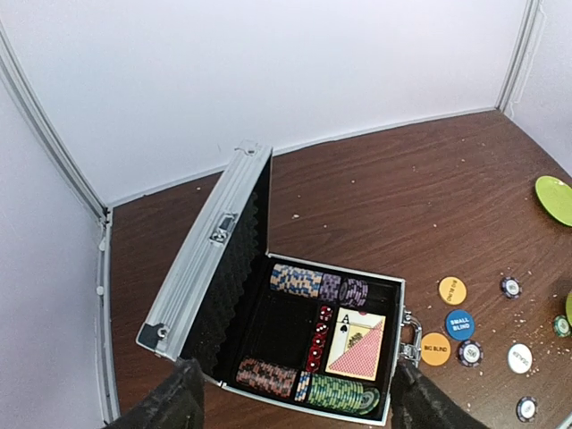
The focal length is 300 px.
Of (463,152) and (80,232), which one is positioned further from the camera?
(463,152)

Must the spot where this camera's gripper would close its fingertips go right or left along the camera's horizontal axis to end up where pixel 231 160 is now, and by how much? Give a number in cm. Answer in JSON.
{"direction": "left", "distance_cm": 5.7}

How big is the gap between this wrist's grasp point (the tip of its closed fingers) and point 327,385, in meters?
0.268

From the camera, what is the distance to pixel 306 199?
555mm

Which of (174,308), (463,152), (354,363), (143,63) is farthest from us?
(463,152)

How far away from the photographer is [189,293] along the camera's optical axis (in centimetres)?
18.9

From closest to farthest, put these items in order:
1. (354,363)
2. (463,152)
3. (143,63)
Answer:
(354,363)
(143,63)
(463,152)

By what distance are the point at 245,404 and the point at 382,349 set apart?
19.5cm

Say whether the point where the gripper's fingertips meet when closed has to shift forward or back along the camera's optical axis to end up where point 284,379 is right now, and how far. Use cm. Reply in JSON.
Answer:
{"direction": "forward", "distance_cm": 23.2}

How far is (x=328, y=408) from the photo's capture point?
0.309 meters

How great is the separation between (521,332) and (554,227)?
10.96 inches

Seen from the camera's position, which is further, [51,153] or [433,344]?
[51,153]

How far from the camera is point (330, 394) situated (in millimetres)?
312

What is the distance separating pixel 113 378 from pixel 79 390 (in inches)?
2.48

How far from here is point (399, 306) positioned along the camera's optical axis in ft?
1.265

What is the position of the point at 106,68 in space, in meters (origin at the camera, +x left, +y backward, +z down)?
(0.316, -0.396, -0.262)

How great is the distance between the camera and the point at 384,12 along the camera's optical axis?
476 mm

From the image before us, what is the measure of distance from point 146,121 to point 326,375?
524 millimetres

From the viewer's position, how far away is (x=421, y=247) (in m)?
0.477

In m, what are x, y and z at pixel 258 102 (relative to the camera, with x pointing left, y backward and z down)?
(0.069, -0.557, -0.237)

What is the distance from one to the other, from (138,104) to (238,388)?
19.35 inches

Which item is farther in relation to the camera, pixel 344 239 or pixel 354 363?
pixel 344 239

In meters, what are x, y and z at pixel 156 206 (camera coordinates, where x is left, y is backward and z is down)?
(0.279, -0.571, -0.036)

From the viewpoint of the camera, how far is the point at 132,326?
1.362ft

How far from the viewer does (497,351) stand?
1.160 ft

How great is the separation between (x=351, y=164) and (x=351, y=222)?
15.5cm

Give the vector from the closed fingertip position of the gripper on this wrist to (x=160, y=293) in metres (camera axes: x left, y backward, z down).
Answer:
(0.092, -0.095, -0.005)
